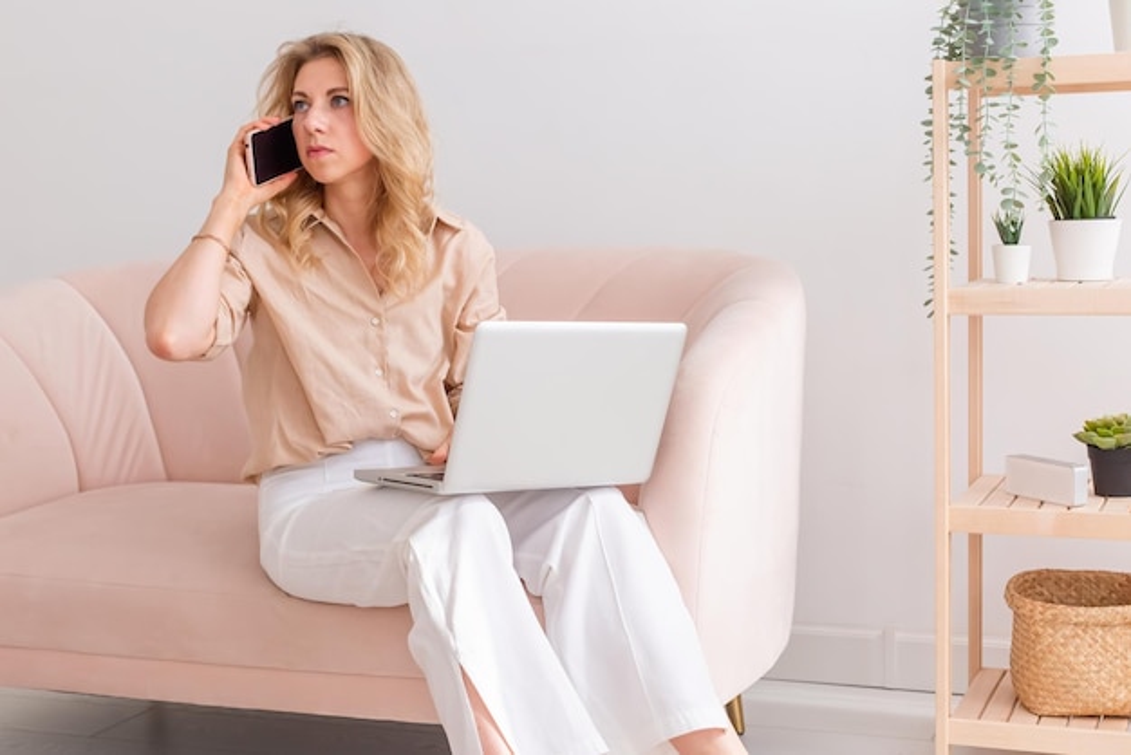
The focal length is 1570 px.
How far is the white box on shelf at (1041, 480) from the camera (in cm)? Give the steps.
Endpoints: (1004, 473), (1089, 487)
Physical size ≈ 13.0 cm
Apparent size = √((1089 - 1004)² + (487 - 473)²) = 86 px
Depth = focal length · physical size / apparent size = 1570 · 13.0 / 86 = 237.3 cm
